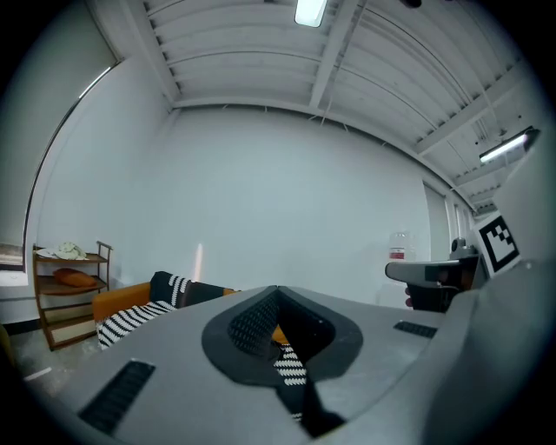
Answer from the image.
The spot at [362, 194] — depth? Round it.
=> 133 centimetres.
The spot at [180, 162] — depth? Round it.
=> 119 centimetres.
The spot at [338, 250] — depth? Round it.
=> 118 centimetres.
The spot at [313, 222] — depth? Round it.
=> 121 centimetres.
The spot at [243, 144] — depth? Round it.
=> 130 centimetres.
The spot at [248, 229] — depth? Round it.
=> 115 centimetres.
